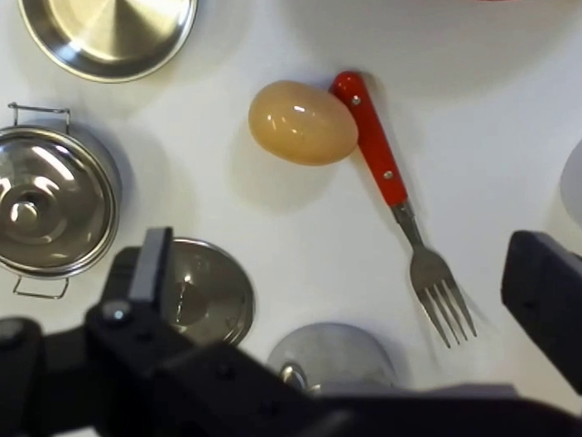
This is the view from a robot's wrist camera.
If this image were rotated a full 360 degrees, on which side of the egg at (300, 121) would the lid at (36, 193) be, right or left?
left

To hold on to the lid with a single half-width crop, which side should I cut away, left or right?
right

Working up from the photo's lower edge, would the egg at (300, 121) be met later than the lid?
yes

